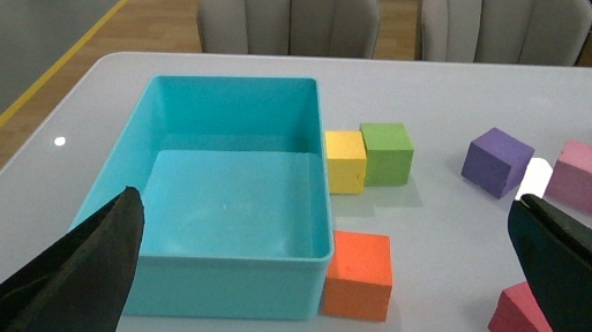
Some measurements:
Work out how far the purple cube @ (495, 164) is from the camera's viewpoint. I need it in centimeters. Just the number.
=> 57.1
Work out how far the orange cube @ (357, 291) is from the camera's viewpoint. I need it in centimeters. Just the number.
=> 41.9
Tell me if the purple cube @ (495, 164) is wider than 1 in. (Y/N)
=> Y
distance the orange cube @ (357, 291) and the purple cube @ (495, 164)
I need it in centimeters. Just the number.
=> 26.8
